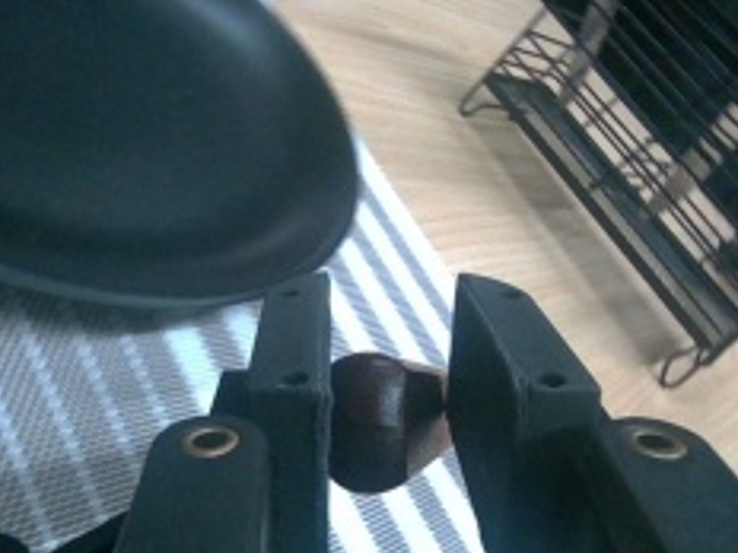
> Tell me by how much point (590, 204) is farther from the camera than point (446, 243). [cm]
approximately 10.4 cm
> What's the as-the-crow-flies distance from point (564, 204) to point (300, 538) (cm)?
approximately 40.1 cm
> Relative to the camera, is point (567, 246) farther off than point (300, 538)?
yes
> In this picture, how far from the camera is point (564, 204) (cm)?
approximately 45.2 cm
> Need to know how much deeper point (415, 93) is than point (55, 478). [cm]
approximately 26.5 cm
